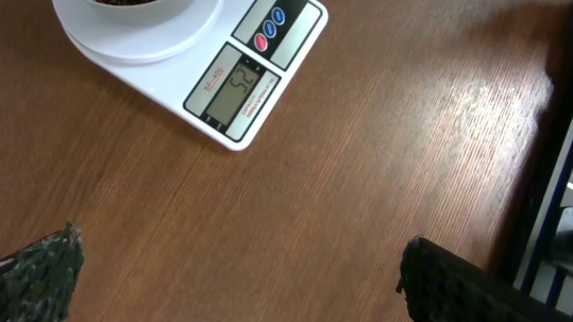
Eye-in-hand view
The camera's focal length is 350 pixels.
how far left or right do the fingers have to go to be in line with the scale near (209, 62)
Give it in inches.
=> 1.2 left
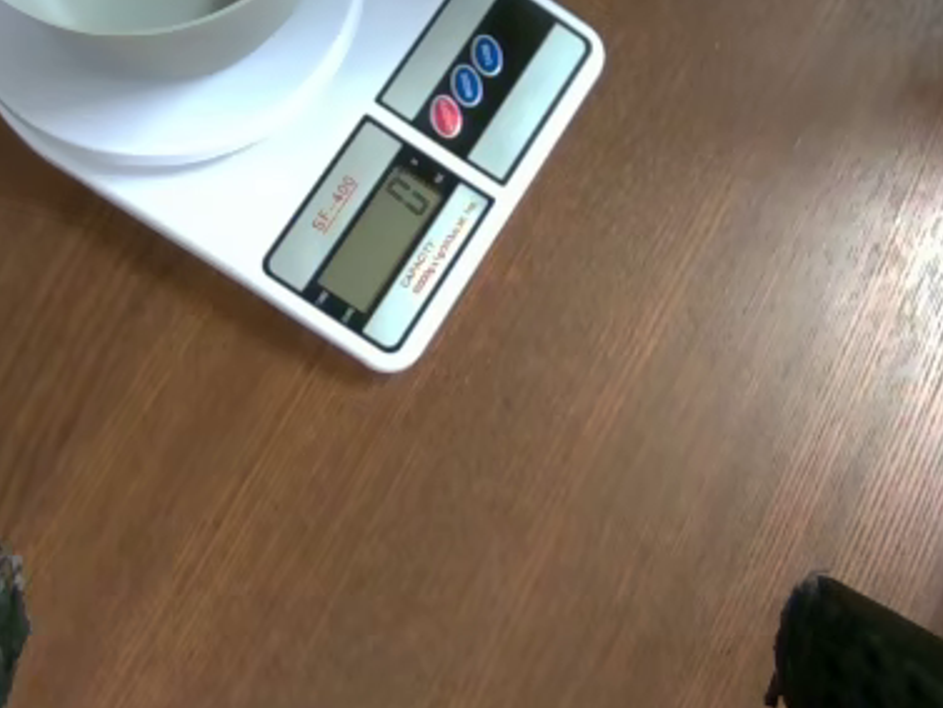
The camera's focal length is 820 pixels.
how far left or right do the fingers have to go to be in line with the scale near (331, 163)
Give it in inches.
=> 1.1 left
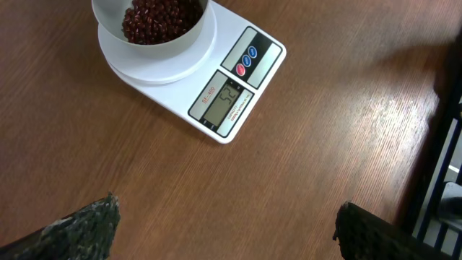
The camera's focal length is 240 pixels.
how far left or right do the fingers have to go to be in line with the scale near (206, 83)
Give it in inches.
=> 1.2 left
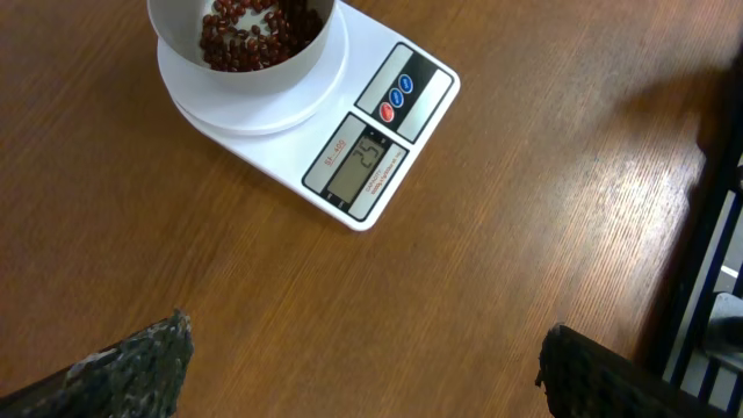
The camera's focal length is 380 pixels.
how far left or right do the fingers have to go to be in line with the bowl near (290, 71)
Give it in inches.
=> 2.1 left
